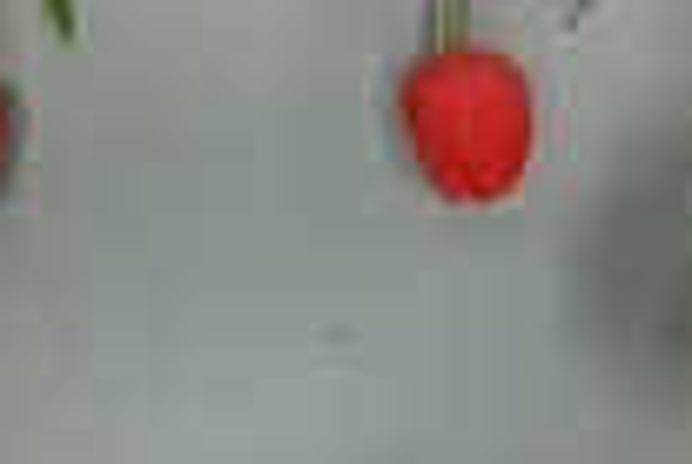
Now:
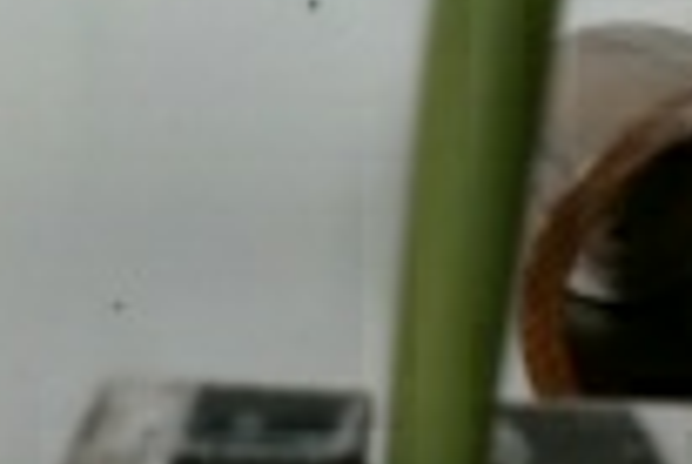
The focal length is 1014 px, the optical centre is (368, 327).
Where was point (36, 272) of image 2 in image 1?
[259, 308]
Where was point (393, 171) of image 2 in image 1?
[642, 203]
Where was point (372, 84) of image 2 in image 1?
[630, 114]
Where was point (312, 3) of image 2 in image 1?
[574, 31]
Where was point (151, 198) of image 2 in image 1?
[384, 233]
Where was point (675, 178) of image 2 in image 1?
out of view
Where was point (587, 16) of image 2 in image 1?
out of view
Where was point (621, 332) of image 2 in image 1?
out of view
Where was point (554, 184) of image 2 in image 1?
out of view
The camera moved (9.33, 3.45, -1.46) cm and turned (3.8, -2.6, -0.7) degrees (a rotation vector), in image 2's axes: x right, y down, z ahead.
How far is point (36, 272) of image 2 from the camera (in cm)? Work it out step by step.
Same point in image 1: (259, 308)
Lens distortion: small
With the camera's turn undone = (259, 308) rotated by (-3.8, 2.6, 0.7) degrees = (305, 374)
Disparity in x = 305 - 36 = 269 px
Pixels from centre = 305 - 368 = -63 px
Depth = (focal length * move right - pixels from centre * move ahead) / disparity = (1014 * 9.33 - (-63) * (-1.46)) / 269 = (9460.62 - 91.98) / 269 = 9368.64 / 269 = 34.8 cm
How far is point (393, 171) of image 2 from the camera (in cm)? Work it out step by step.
Same point in image 1: (642, 203)
Lens distortion: small
With the camera's turn undone = (642, 203) rotated by (-3.8, 2.6, 0.7) degrees = (691, 273)
Disparity in x = 691 - 393 = 298 px
Pixels from centre = 691 - 368 = 323 px
Depth = (focal length * move right - pixels from centre * move ahead) / disparity = (1014 * 9.33 - 323 * (-1.46)) / 298 = (9460.62 - (-471.58)) / 298 = 9932.2 / 298 = 33.3 cm
